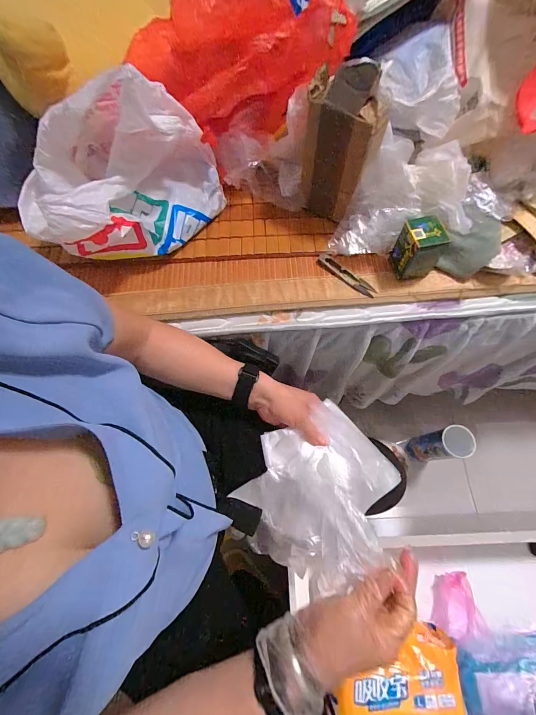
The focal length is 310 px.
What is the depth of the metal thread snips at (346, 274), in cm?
46.8
